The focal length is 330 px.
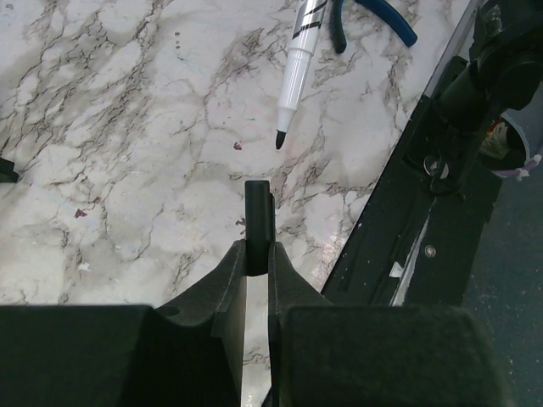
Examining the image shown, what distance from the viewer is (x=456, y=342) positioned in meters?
0.03

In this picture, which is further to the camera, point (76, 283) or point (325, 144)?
point (325, 144)

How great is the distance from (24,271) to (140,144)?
14.0 cm

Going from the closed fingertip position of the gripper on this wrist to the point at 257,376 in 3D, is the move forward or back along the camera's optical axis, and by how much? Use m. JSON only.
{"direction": "back", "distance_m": 0.090}

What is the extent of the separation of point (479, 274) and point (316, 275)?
17.2 centimetres

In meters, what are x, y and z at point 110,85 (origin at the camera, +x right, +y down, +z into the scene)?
(-0.162, -0.122, 0.327)

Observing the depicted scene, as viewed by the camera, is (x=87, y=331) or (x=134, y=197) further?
(x=134, y=197)

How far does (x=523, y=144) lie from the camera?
0.41 m

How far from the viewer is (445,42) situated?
0.46m

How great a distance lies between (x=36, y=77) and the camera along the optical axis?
0.31 m

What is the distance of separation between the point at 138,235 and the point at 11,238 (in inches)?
3.75

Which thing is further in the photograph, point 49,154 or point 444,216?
point 444,216

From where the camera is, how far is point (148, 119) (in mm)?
321

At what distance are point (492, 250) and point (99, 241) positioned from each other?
1.243 feet

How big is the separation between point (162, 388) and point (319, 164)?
31.5 cm

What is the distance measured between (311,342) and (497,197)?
16.56 inches

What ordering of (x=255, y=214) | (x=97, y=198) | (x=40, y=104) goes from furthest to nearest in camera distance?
(x=40, y=104), (x=97, y=198), (x=255, y=214)

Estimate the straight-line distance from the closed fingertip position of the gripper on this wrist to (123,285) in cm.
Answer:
16.7

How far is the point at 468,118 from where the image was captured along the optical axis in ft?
1.18

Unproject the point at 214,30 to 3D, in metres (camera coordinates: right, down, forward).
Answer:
(-0.069, -0.205, 0.381)

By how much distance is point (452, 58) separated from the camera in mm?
443

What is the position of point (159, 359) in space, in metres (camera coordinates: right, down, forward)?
(-0.014, 0.018, 0.039)

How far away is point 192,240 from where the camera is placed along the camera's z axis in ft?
0.94

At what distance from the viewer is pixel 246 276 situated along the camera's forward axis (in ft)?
0.34

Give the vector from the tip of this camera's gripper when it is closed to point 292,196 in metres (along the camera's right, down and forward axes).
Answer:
(0.024, -0.030, 0.174)

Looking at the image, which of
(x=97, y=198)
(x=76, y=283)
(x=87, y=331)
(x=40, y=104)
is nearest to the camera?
(x=87, y=331)

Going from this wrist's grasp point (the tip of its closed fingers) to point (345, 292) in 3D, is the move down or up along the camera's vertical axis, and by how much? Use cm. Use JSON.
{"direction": "down", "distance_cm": 5.8}
